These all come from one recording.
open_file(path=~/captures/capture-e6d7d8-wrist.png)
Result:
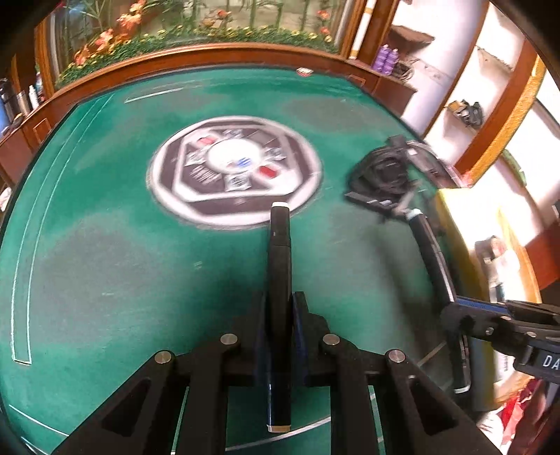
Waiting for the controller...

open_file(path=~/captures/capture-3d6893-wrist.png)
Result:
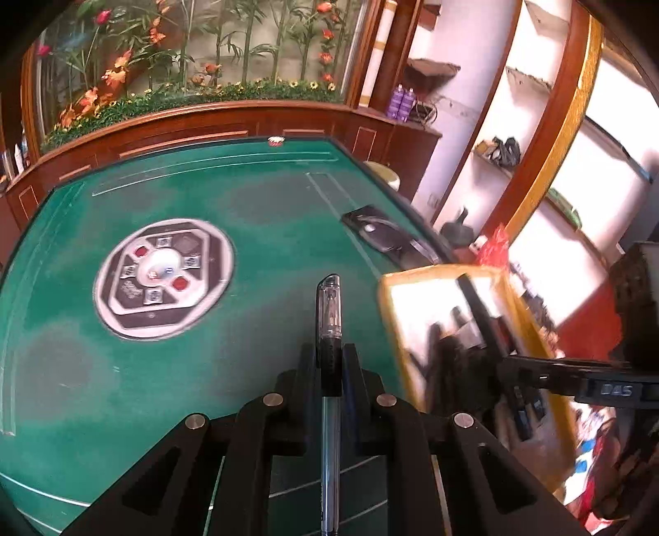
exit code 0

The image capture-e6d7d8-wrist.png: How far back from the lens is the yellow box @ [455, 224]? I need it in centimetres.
~19.3 centimetres

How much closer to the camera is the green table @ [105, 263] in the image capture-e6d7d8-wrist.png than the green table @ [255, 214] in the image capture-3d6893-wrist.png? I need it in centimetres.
21.4 centimetres

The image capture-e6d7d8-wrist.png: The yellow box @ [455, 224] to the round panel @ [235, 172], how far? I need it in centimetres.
~26.5 centimetres

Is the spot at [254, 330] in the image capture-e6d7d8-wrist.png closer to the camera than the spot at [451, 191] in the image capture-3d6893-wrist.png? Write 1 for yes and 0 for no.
1

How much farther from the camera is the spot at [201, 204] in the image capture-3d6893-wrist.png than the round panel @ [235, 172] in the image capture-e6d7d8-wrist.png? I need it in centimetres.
13.9 centimetres

